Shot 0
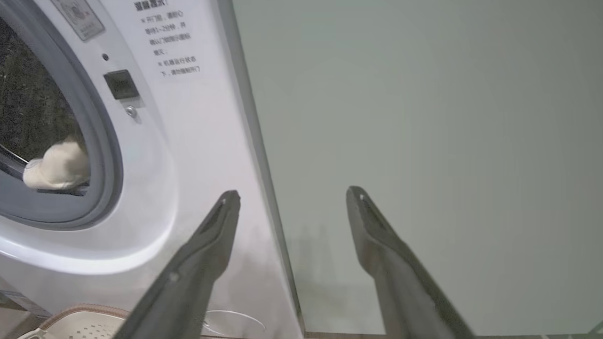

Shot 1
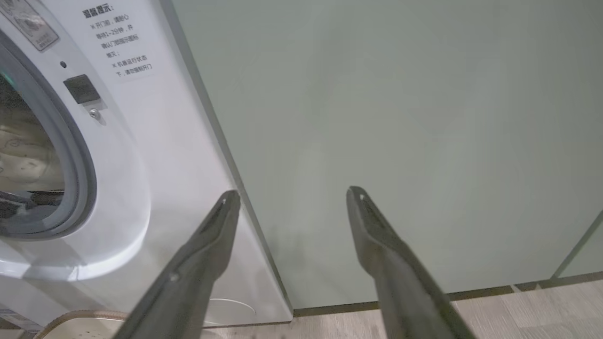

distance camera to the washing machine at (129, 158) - 25.9 centimetres
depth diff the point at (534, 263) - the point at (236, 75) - 19.6 centimetres
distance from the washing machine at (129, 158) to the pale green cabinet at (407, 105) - 27.0 centimetres
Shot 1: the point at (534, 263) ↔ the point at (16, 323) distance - 97.8 centimetres
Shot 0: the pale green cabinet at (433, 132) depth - 19.3 centimetres
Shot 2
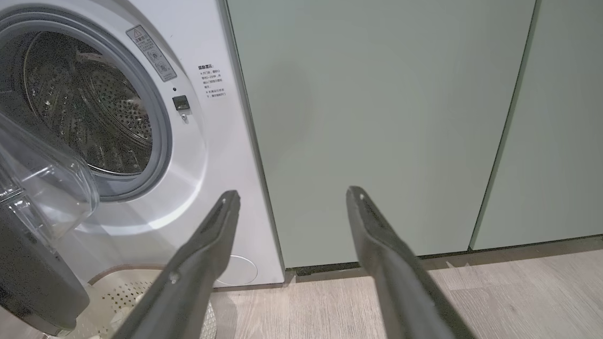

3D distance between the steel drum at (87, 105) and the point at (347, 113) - 68.7 centimetres
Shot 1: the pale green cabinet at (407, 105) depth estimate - 21.6 centimetres
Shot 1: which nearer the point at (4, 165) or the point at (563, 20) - the point at (563, 20)
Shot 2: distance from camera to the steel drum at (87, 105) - 65.2 centimetres
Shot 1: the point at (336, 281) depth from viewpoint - 38.6 centimetres
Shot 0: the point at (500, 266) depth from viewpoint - 28.5 centimetres
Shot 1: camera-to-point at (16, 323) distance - 50.3 centimetres
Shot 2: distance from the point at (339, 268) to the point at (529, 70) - 54.9 centimetres
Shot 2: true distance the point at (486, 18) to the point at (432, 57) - 8.5 centimetres
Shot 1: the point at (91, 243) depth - 34.9 centimetres
